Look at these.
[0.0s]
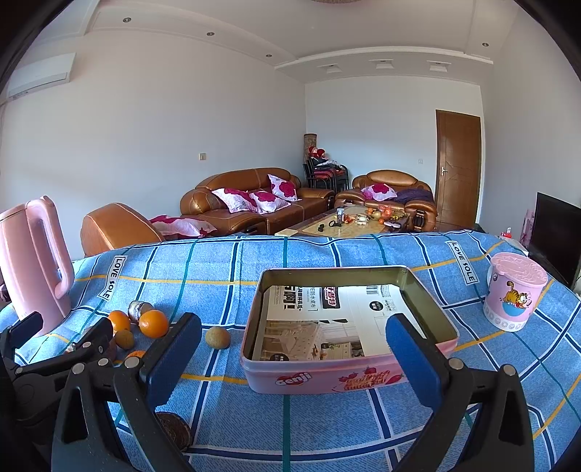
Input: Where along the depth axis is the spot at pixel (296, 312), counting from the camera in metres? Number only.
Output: 0.28
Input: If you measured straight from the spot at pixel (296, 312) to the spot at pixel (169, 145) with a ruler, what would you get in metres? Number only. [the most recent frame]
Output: 2.55
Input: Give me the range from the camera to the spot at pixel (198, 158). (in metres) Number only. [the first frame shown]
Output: 2.39
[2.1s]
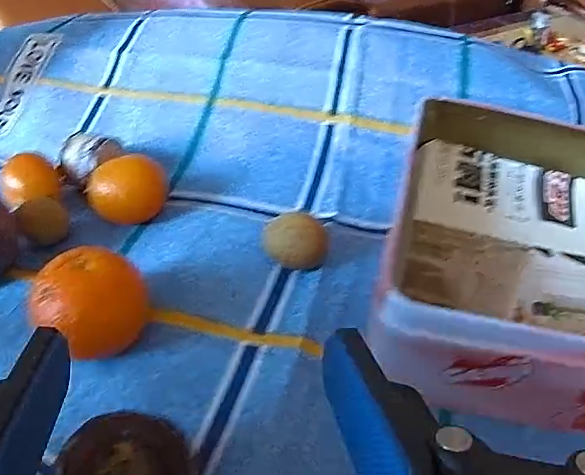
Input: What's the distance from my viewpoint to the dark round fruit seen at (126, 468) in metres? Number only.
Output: 0.13
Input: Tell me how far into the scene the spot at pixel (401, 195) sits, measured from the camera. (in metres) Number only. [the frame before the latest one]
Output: 3.06
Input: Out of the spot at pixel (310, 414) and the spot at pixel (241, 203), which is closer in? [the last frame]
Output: spot at pixel (310, 414)
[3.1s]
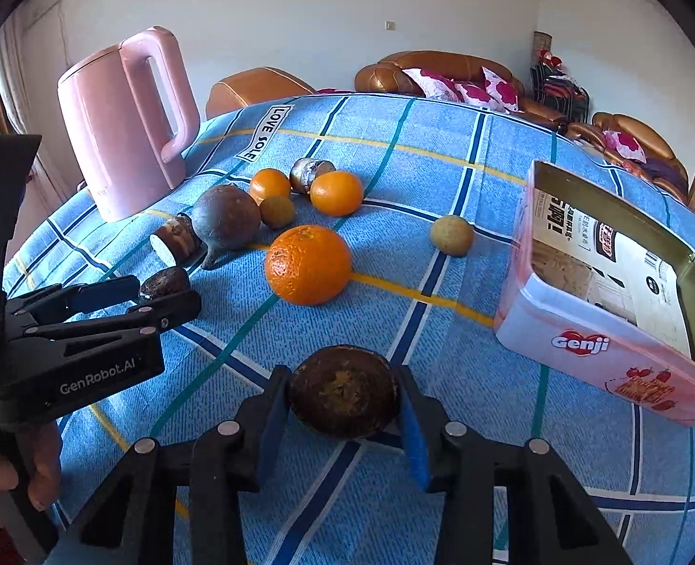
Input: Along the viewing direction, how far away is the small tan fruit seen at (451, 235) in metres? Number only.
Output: 0.17
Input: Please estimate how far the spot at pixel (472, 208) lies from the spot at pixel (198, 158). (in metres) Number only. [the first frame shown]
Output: 4.55
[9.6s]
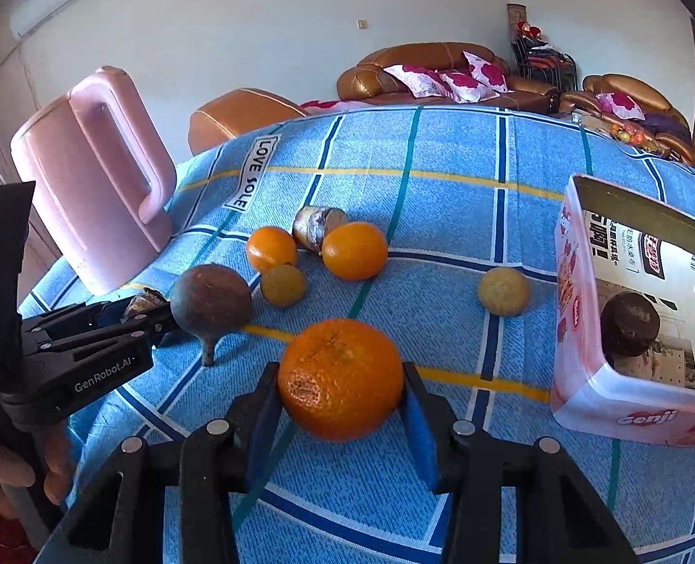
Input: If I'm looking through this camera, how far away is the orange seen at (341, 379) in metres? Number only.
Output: 0.09
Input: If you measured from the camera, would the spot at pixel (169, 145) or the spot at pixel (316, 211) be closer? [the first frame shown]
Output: spot at pixel (169, 145)
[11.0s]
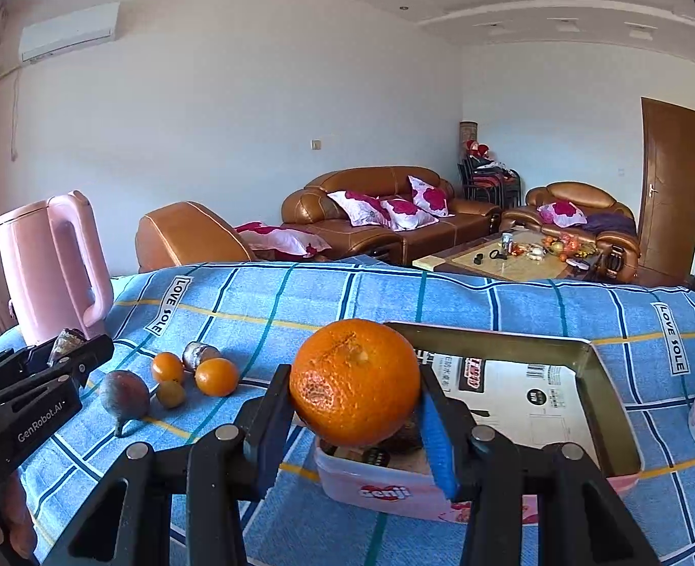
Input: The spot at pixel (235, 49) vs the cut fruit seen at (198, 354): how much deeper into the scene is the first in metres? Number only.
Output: 1.60
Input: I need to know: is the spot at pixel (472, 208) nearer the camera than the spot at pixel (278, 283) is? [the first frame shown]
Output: Nope
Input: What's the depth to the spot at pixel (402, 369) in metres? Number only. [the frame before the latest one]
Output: 0.10
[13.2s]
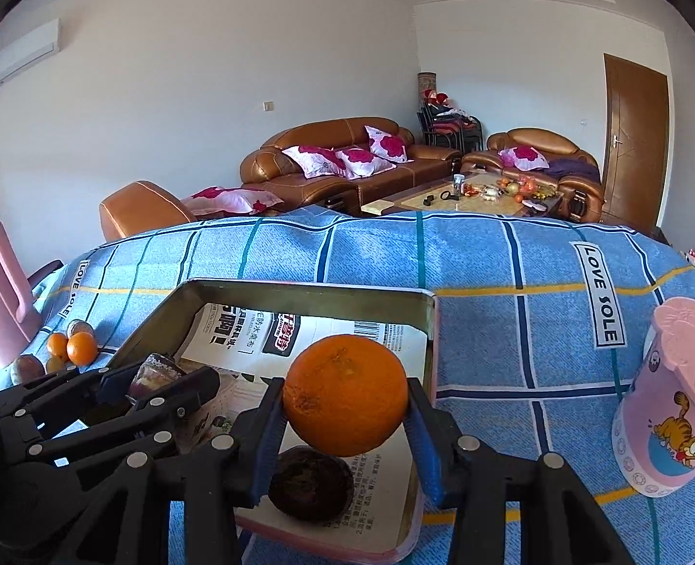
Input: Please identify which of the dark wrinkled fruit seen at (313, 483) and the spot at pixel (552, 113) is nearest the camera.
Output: dark wrinkled fruit seen at (313, 483)
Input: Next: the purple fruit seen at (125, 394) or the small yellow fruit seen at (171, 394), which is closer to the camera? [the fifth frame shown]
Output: purple fruit
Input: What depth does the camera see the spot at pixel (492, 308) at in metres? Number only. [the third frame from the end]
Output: 0.14
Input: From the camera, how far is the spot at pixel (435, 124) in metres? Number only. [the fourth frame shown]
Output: 0.23
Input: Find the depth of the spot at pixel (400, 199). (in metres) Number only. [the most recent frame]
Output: 1.53
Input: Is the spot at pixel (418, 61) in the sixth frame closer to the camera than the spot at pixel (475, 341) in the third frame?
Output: Nope
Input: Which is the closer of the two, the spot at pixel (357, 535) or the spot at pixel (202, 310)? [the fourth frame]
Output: spot at pixel (357, 535)
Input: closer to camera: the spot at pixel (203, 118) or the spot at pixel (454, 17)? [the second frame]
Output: spot at pixel (203, 118)
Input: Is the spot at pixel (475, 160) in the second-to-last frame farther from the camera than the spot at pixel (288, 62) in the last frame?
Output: Yep
